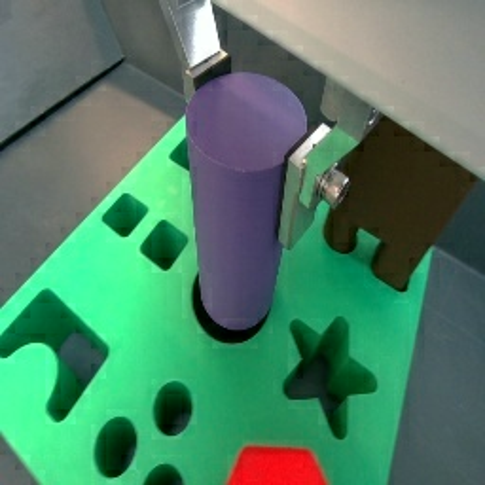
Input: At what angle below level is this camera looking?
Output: 53 degrees
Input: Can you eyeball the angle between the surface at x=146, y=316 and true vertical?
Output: 89 degrees
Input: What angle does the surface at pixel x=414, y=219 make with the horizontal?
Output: 89 degrees
